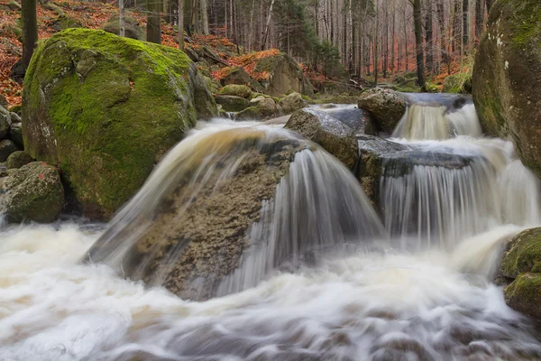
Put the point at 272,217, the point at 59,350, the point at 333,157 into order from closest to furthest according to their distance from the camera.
the point at 59,350
the point at 272,217
the point at 333,157

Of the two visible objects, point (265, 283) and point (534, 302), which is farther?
point (265, 283)

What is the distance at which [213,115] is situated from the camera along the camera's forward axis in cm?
720

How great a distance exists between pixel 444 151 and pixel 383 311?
133 inches

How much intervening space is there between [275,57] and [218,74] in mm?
3445

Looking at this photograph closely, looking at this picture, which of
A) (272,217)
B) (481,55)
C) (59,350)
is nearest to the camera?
(59,350)

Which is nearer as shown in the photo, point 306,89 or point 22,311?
point 22,311

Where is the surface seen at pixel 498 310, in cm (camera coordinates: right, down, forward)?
(180, 102, 271)

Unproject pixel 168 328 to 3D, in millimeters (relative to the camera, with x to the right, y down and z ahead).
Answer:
(-785, 1130, 2637)

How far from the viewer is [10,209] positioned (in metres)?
4.71

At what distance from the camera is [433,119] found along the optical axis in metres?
7.30

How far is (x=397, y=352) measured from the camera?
2.29 metres

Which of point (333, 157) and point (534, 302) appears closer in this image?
point (534, 302)

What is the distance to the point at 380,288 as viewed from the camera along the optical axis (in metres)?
3.15

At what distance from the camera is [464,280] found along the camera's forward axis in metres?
3.28

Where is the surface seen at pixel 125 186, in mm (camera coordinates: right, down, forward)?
(-1986, 80, 4719)

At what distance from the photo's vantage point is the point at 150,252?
11.5 feet

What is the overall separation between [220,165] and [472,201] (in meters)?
3.23

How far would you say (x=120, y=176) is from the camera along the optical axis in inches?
186

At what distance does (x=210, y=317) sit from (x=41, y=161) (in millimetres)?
4196

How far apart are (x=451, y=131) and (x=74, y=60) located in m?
6.96

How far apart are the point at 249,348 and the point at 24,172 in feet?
14.9

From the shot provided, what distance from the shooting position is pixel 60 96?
5359 millimetres
